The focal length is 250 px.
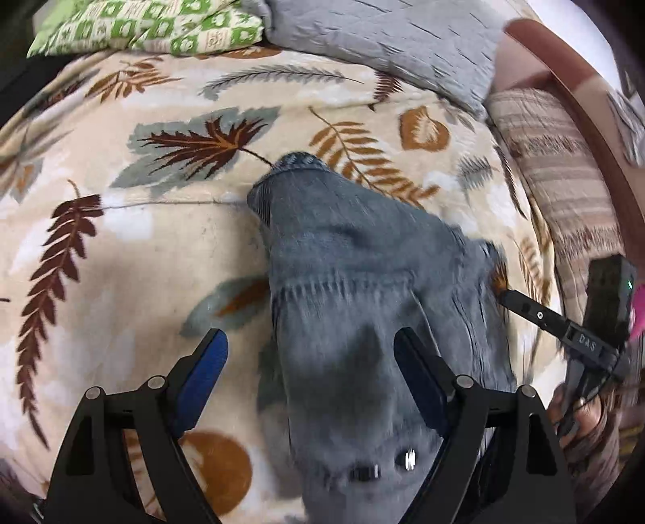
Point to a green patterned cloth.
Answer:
(141, 28)

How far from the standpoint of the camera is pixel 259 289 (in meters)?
0.17

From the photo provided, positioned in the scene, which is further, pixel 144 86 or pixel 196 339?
pixel 144 86

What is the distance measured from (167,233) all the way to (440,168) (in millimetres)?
341

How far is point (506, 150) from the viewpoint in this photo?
442mm

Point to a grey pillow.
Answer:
(383, 40)

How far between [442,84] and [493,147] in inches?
7.69

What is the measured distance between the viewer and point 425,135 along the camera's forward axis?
32.7 centimetres

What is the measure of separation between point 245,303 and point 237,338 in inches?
0.96

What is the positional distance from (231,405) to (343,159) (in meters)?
0.24

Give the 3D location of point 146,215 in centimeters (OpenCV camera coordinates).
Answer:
(-12.6, -3.7, 15.6)

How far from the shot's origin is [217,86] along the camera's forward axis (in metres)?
0.23

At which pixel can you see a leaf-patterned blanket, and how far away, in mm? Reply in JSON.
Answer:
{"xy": [120, 262], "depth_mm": 138}

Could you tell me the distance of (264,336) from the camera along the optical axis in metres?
0.15

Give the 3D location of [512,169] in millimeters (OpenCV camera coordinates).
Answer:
(493, -232, 422)

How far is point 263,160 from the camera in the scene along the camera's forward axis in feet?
0.68

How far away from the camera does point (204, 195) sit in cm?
17.4

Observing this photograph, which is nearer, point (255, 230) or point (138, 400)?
point (138, 400)

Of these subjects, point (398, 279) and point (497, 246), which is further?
point (497, 246)

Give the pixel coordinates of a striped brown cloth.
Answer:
(556, 181)

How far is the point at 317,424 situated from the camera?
10.0 cm
